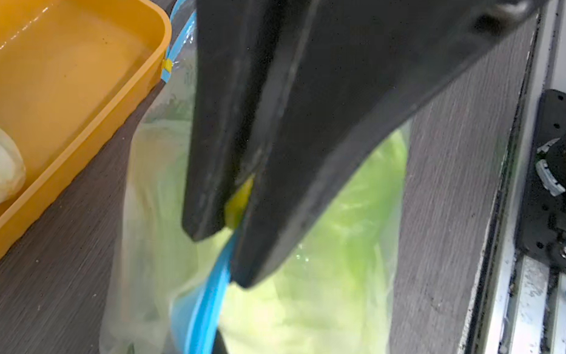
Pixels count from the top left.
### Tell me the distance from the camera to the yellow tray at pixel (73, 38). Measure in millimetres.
477

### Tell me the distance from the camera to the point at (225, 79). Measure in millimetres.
64

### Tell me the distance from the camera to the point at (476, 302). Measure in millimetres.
440

